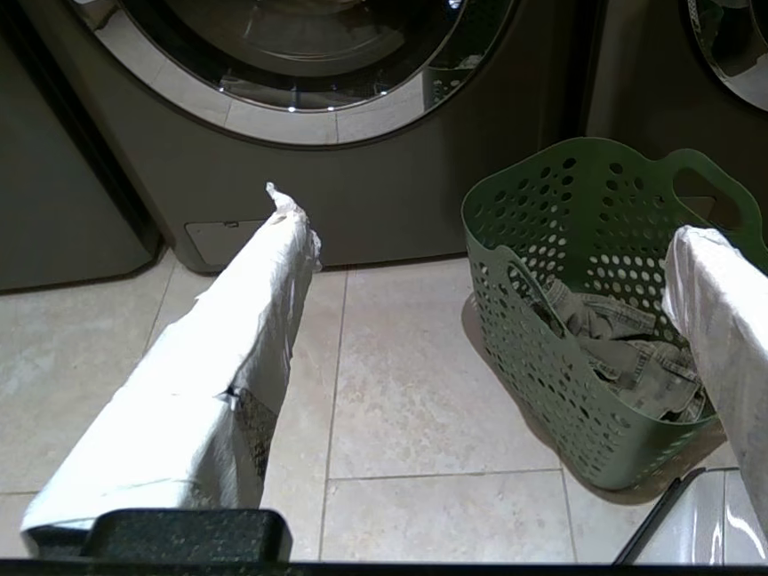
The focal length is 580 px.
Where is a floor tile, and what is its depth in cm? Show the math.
Location: (490, 516)
Endpoints: (326, 516), (566, 516)
Size in pixels = 566 − 326 = 240 px
Real size ≈ 32.4 cm
Depth = focal length × real size ÷ size in pixels = 580 × 32.4 ÷ 240 = 78.3 cm
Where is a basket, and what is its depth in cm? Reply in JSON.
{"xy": [572, 217], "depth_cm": 87.7}
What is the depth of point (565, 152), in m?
0.789
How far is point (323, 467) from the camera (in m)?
0.821
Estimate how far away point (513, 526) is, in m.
0.756
